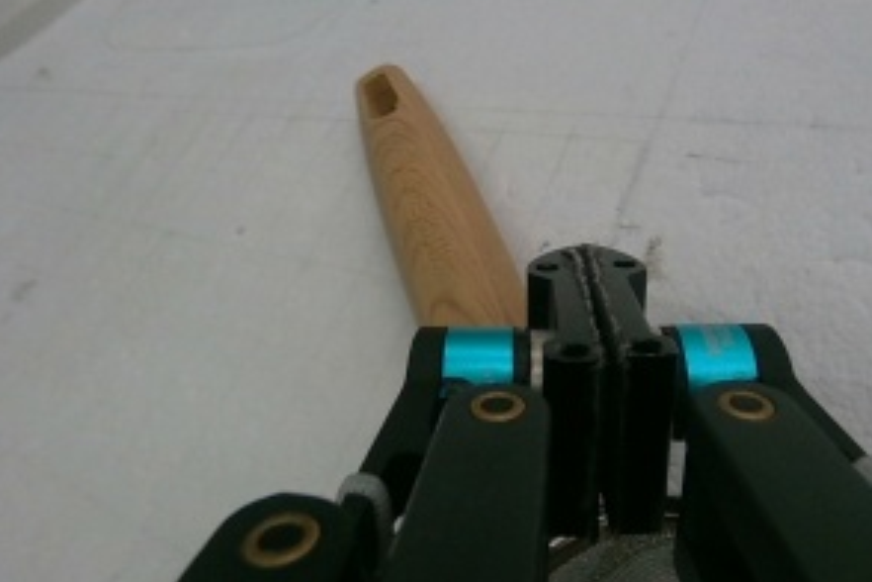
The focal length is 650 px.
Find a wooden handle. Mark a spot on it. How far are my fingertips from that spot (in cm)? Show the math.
Where the fingertips would meet: pixel (563, 327), depth ≈ 11.2 cm
Wooden handle: pixel (464, 280), depth ≈ 11.9 cm
Forward = object depth - fingertip depth = 11.9 - 11.2 = 0.7 cm
Right of the fingertips ≈ -1.8 cm
Down from the fingertips ≈ -0.8 cm
Distance = √(forward² + right² + down²) = √(0.7² + (-1.8)² + (-0.8)²) = 2.1 cm
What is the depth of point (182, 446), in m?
0.15
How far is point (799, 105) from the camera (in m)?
0.14
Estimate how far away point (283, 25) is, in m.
0.24
